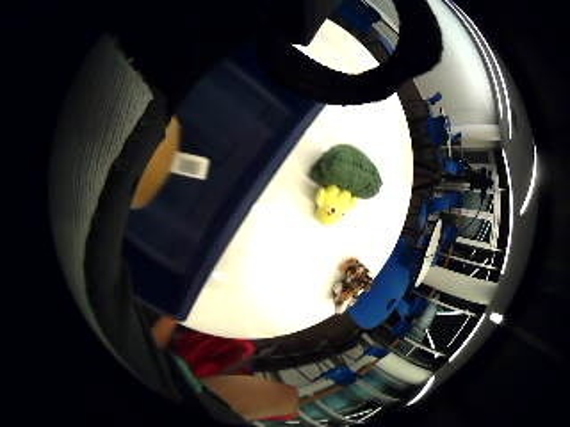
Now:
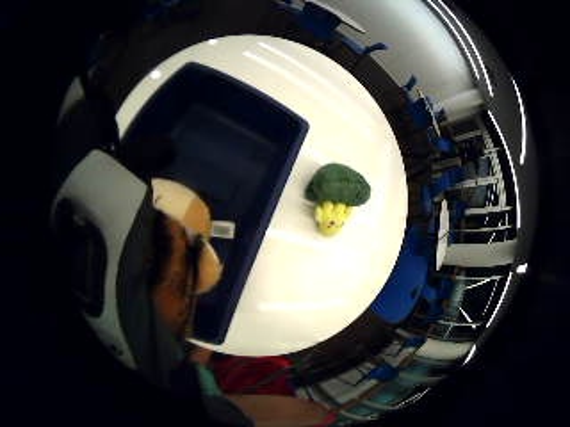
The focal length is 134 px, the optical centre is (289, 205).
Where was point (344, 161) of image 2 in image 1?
[360, 146]
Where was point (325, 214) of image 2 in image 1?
[327, 198]
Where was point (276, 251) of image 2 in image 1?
[264, 228]
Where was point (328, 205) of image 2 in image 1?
[333, 189]
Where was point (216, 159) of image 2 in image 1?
[219, 110]
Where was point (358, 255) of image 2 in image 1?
[349, 251]
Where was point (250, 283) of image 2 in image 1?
[224, 258]
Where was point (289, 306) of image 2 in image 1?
[266, 290]
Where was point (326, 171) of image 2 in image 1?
[340, 151]
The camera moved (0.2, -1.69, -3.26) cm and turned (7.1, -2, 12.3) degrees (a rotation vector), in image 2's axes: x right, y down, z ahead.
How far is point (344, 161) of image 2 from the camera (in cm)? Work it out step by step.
Match in image 1: (360, 146)
Lens distortion: too large to triangulate
Estimated depth ≈ 33.5 cm
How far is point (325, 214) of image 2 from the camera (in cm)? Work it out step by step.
Match in image 1: (327, 198)
Lens distortion: small
With the camera's turn undone = (327, 198) rotated by (-7.1, 2, -12.3) degrees = (331, 206)
Shift in y = 206 - 214 = -8 px, too small to triangulate
Estimated depth ≈ 26.7 cm
